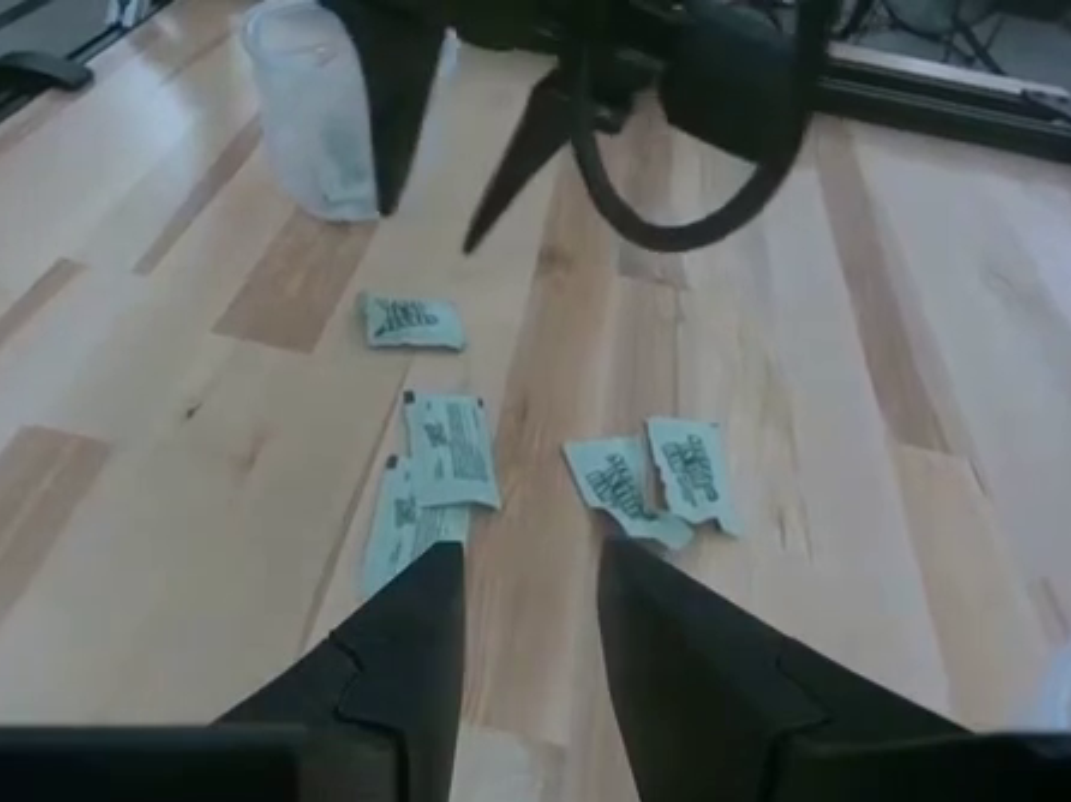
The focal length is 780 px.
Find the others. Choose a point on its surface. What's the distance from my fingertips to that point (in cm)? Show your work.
Where the fingertips would meet: pixel (535, 570), depth ≈ 10.9 cm
Others: pixel (407, 318), depth ≈ 36.5 cm
Ahead = object depth - fingertip depth = 36.5 - 10.9 = 25.6 cm
Right of the fingertips ≈ -3.5 cm
Down from the fingertips ≈ -7.4 cm
Straight-line distance = √(ahead² + right² + down²) = √(25.6² + (-3.5)² + (-7.4)²) = 26.9 cm
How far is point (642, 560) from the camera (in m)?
0.098
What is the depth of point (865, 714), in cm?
6.1
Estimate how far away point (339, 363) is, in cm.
34.4
